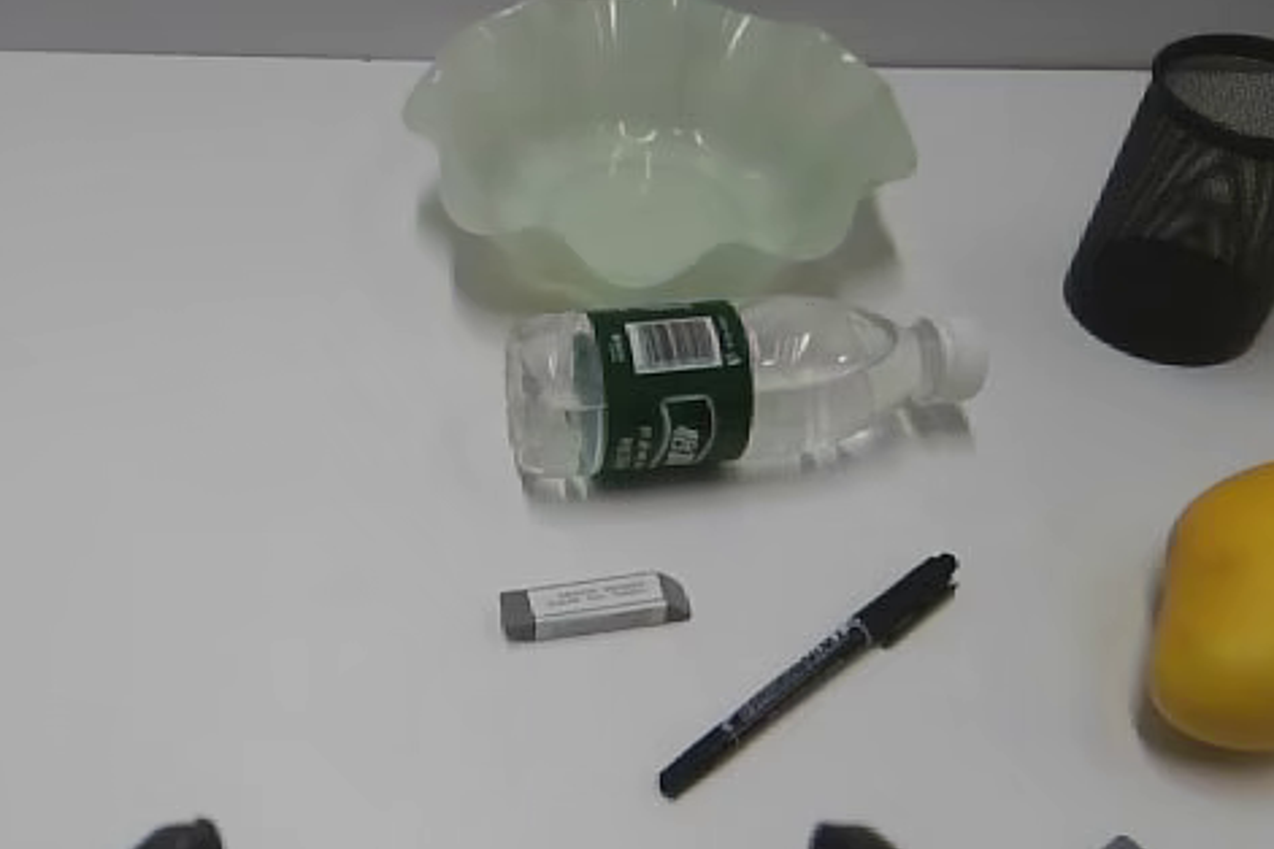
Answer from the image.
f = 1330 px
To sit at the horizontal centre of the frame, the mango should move left.
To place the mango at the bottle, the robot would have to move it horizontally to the left in the image.
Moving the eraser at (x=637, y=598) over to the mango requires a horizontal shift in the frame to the right.
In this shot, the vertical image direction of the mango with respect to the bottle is down.
